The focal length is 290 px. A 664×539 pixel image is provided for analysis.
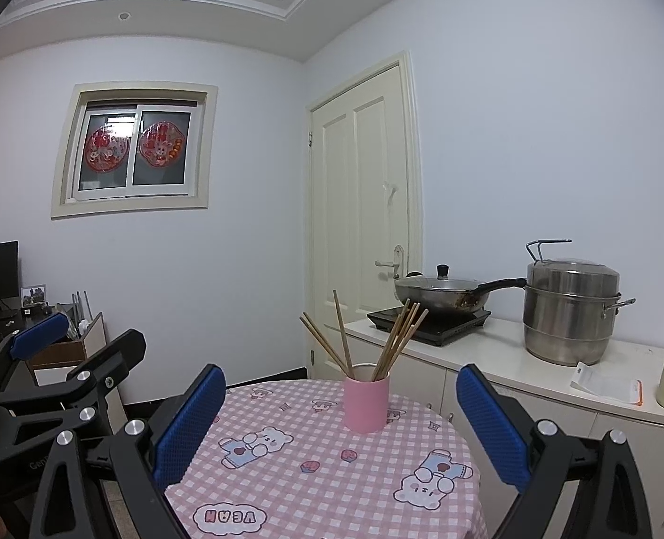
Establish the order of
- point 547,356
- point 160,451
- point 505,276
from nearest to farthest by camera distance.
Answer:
point 160,451 → point 547,356 → point 505,276

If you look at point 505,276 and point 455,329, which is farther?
point 505,276

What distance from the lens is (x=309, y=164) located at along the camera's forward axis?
1920 millimetres

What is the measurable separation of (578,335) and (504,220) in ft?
1.834

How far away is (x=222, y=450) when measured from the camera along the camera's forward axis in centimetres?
38.7

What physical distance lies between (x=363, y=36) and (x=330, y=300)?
173.6 centimetres

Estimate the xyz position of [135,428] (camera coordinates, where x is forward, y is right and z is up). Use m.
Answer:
(0.064, -0.060, -0.047)

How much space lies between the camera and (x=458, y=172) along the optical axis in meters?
1.050

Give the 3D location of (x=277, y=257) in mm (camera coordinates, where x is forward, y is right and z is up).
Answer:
(1925, -366, 80)

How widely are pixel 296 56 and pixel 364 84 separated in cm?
86.1

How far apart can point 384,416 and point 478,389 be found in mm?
432

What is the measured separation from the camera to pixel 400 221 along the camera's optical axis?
4.346 ft

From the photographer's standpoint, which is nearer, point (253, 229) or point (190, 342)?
point (190, 342)

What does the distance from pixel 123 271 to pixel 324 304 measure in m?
1.276

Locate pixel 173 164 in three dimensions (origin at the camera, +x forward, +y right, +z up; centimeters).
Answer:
(155.3, -99.9, 66.9)

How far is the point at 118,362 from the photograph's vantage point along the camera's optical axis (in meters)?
0.103

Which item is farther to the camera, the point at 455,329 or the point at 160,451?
the point at 455,329

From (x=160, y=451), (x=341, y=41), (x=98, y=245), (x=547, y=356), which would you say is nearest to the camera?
(x=160, y=451)

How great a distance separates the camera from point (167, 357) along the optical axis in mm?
1516

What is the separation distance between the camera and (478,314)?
83.2 centimetres

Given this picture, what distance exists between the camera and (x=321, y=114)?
178.9 cm

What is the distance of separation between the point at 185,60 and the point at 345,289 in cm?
188.9

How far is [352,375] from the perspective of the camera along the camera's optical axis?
0.477 meters
